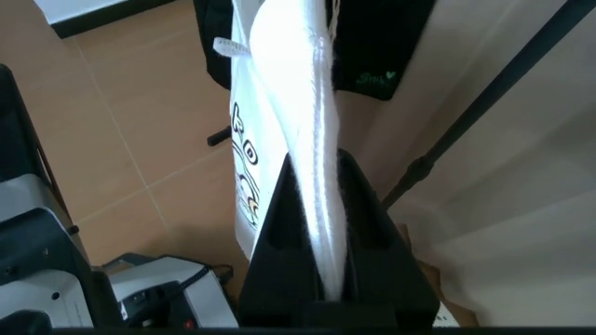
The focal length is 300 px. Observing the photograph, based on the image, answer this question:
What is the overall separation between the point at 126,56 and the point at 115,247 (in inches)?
39.47

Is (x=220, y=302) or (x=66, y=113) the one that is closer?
(x=220, y=302)

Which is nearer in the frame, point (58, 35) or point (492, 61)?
point (492, 61)

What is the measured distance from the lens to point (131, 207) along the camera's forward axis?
120.3 cm

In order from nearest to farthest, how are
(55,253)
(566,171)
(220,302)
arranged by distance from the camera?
(55,253) → (566,171) → (220,302)

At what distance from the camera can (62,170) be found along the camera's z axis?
4.077ft

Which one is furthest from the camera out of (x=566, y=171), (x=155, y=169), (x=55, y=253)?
(x=155, y=169)

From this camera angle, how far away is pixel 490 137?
2.219 ft

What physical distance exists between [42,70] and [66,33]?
257 mm

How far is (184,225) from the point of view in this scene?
1.196m

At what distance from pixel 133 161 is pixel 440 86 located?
1.216 meters

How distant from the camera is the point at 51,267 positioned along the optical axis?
0.335 metres

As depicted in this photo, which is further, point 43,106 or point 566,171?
point 43,106

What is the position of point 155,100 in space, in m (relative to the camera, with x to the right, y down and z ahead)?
(-0.682, -0.327, 1.450)

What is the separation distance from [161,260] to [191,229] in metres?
0.276

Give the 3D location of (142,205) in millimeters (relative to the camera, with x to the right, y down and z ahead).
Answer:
(-628, 156, 1214)

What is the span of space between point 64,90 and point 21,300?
1487 mm

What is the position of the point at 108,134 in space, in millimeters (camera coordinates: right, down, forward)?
(-849, -148, 1342)

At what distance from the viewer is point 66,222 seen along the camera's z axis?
365 millimetres

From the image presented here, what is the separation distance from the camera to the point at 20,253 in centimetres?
33.4

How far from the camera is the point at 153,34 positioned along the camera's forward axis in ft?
5.351

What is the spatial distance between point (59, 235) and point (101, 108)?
1.281 metres

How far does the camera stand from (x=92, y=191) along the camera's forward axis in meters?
1.217
